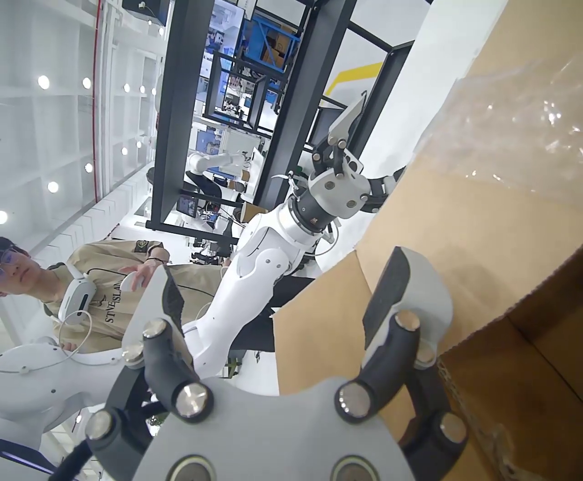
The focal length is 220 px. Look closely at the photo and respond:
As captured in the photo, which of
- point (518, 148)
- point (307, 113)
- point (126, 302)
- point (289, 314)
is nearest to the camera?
point (518, 148)

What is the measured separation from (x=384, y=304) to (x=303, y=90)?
65.4 centimetres

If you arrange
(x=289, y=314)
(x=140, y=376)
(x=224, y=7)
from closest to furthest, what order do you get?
1. (x=140, y=376)
2. (x=289, y=314)
3. (x=224, y=7)

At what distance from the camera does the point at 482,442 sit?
0.305 ft

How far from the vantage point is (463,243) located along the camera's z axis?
0.359 feet

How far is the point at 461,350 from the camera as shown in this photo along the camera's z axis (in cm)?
12.7

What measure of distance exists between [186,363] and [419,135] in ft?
1.421

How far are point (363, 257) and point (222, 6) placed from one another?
120.30 inches

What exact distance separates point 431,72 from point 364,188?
0.913ft

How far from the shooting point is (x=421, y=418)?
65mm

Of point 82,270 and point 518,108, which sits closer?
point 518,108

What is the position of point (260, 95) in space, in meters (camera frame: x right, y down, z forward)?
(-0.160, -0.846, 1.240)

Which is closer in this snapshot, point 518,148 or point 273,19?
point 518,148

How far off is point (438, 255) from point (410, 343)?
74 millimetres

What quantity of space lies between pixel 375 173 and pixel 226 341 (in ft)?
1.392

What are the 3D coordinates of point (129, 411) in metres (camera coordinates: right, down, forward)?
(-0.049, 0.052, 0.064)

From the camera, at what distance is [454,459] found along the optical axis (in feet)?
0.172

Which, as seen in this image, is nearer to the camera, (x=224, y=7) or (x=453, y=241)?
(x=453, y=241)

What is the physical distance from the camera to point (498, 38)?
10.7 centimetres

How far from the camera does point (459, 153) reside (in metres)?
0.119

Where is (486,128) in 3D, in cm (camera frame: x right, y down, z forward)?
(10.5, -5.9, 10.7)

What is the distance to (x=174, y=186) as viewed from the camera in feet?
2.297

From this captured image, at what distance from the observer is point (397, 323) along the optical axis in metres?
0.072
